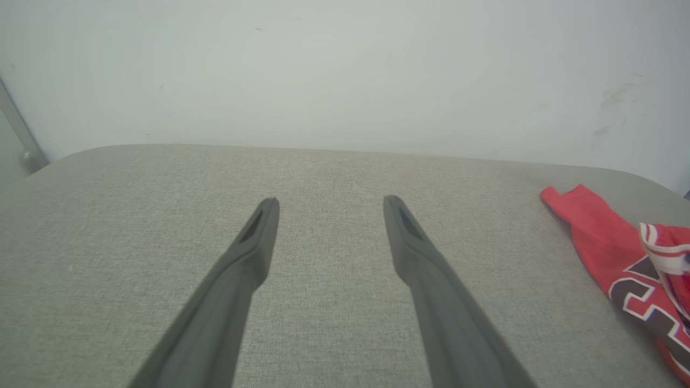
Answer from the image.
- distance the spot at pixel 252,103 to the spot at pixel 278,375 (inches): 21
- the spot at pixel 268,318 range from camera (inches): 8
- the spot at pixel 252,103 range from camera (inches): 23
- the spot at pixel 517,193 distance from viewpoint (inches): 15
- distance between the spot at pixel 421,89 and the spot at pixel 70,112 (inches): 31
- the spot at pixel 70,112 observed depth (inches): 22
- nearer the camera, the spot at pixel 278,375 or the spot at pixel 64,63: spot at pixel 278,375
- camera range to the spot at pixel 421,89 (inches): 23
